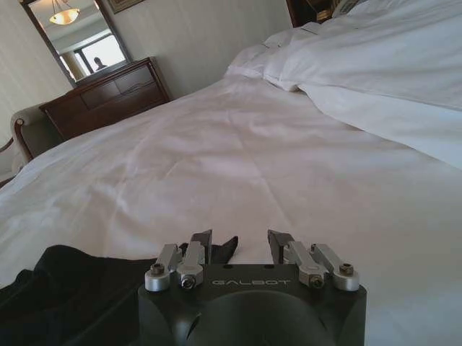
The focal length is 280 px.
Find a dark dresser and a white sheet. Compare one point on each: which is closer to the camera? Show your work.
Dark dresser: at (125, 93), depth: about 275.9 cm
White sheet: at (241, 158), depth: about 46.2 cm
Compare the depths: 46.2 < 275.9
Closer: white sheet
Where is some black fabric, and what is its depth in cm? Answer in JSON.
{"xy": [77, 299], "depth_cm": 30.5}
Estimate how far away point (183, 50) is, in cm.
311.0
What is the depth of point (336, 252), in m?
0.22
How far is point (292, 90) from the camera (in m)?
0.66
